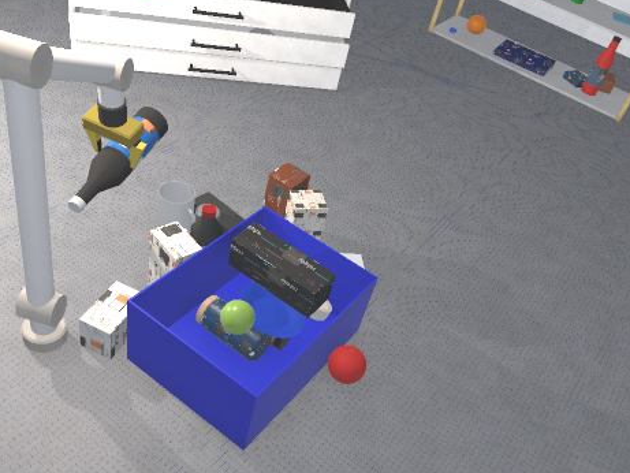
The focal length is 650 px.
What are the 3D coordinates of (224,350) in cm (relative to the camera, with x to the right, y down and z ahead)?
(-18.5, 23.4, 133.2)

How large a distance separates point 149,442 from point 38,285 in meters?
0.341

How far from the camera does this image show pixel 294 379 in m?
1.210

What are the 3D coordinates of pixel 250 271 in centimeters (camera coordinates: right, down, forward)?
(-13.1, 7.1, 133.2)

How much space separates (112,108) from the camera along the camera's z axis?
4.113ft

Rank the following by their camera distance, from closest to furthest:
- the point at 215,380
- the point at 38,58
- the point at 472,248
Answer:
the point at 38,58 → the point at 215,380 → the point at 472,248

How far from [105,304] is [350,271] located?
49.7cm

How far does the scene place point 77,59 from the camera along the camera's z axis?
1036 millimetres

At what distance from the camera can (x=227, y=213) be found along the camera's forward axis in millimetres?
1589

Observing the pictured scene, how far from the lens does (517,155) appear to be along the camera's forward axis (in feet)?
7.124

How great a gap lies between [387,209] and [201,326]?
26.48 inches

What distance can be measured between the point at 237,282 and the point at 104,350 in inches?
13.64

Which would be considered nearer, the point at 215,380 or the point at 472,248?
the point at 215,380

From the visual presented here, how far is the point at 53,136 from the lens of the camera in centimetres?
175.0

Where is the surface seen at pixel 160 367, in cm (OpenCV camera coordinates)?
(-28.9, 24.4, 120.9)

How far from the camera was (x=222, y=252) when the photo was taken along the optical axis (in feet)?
4.503

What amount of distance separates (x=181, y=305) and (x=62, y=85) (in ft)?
3.133

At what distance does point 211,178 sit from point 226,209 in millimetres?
187

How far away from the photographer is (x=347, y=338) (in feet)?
4.615

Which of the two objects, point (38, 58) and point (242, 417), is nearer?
point (38, 58)

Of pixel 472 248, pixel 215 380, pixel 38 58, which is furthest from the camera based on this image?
pixel 472 248

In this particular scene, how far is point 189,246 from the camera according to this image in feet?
4.309
